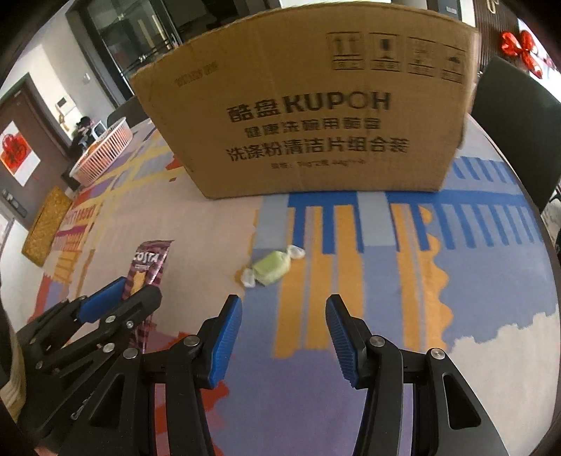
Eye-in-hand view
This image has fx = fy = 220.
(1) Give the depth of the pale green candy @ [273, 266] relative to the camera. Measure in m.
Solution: 0.152 metres
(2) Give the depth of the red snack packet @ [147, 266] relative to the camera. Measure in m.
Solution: 0.143 metres
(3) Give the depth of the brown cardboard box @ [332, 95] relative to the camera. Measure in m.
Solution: 0.104 metres
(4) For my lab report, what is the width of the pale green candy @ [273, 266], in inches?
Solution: 0.7 inches
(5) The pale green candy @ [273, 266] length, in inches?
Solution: 1.1 inches
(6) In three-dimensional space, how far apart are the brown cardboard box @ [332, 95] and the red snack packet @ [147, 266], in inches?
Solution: 6.9 inches
